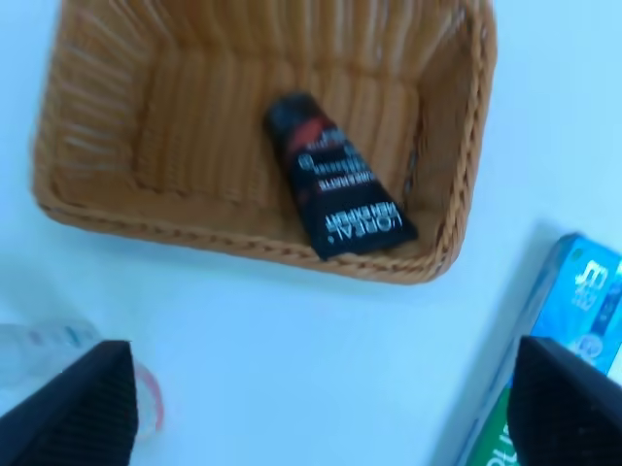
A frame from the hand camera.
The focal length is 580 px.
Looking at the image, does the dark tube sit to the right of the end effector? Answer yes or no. Yes.
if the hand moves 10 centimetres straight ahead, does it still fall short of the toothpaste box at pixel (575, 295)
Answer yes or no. Yes.
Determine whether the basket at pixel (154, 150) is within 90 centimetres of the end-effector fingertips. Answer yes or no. Yes.
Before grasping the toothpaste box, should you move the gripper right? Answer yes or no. Yes.
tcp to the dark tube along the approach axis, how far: The dark tube: 24.5 centimetres.
